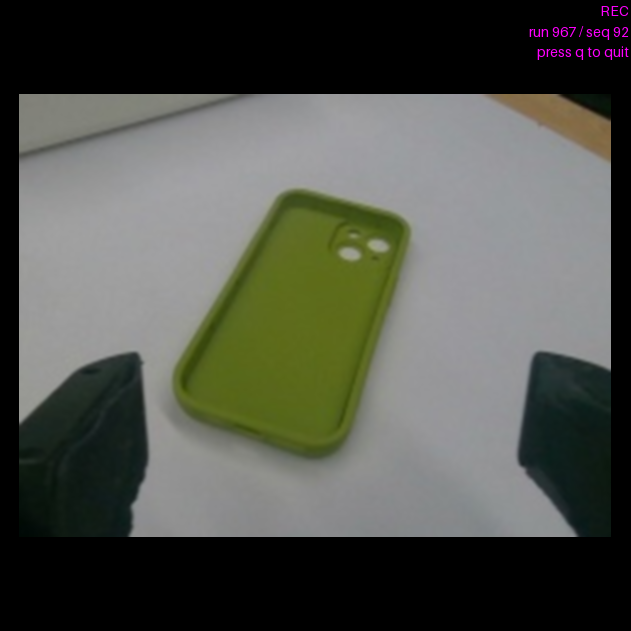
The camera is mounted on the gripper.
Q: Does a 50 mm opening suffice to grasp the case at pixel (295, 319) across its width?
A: No
